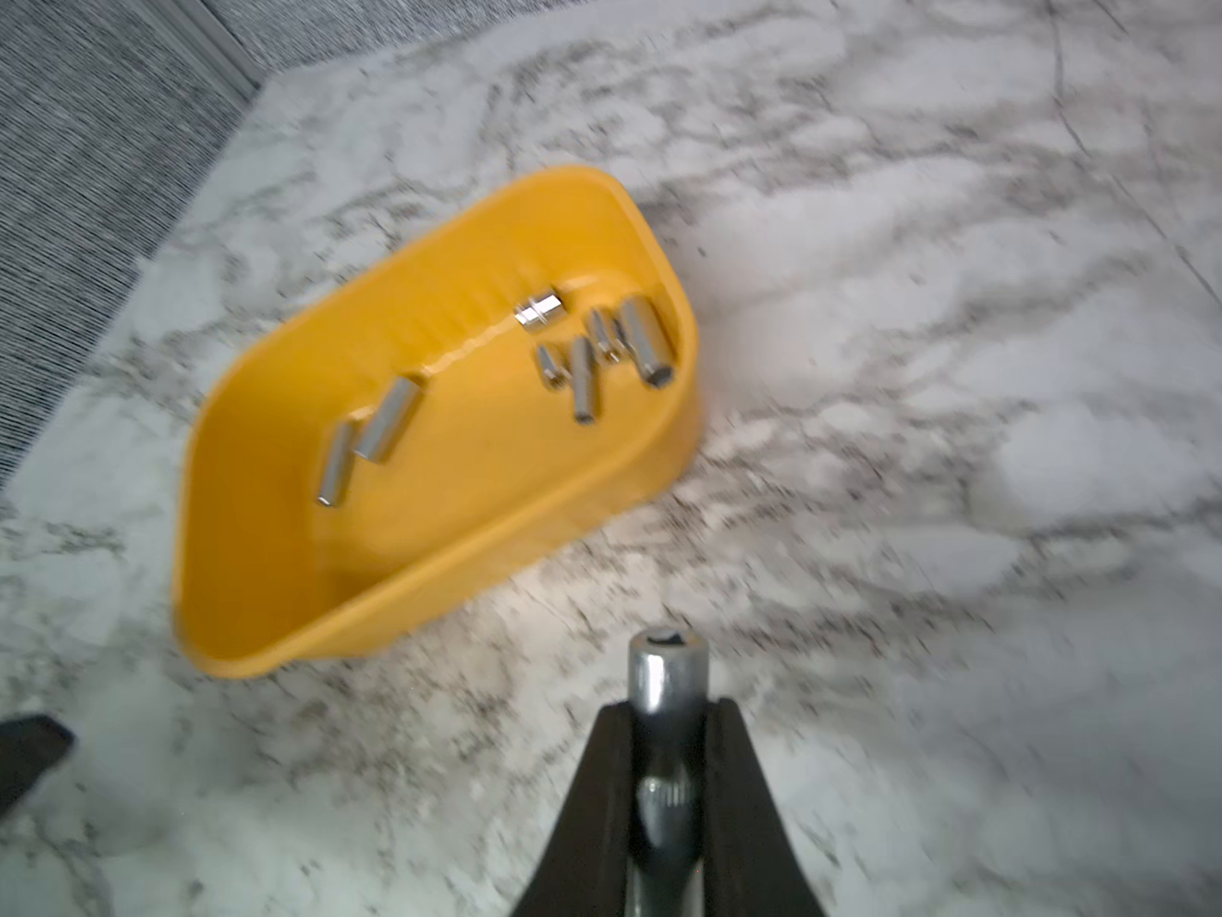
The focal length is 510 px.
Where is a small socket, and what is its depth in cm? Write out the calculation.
Position in the image: (599, 322)
Edges: (595, 309), (613, 363)
Span in pixels = sqrt((613 - 595)^2 + (363 - 309)^2) = 57 px
Real span: about 2.8 cm
Distance from the camera = focal length * real span / span in pixels = 510 * 2.8 / 57 = 25.1 cm
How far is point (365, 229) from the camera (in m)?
0.399
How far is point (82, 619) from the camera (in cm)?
32.3
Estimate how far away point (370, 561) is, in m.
0.273
